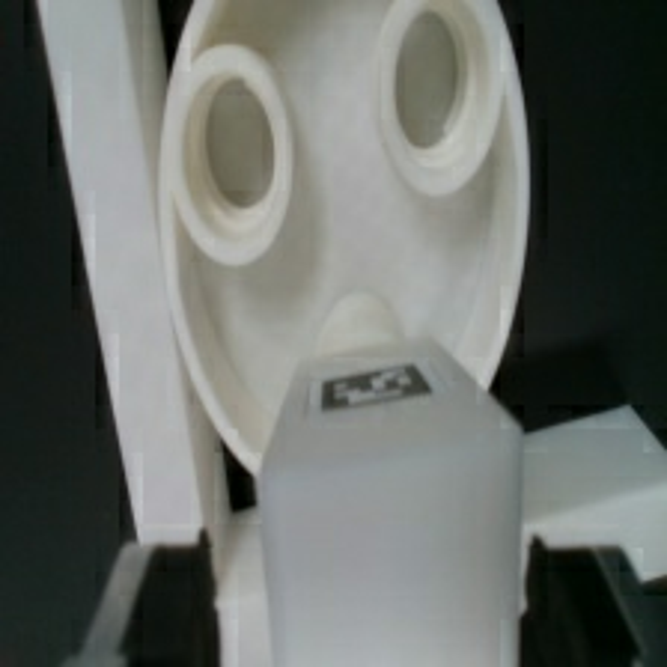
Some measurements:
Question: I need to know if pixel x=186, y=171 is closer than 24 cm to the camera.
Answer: yes

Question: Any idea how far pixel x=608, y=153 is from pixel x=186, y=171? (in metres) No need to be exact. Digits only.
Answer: 0.14

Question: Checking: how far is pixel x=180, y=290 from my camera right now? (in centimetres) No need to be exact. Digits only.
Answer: 13

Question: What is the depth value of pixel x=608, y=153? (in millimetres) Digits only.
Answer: 161

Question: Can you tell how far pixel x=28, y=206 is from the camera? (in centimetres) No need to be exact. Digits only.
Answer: 15

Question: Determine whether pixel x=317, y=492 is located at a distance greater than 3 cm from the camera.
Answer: yes

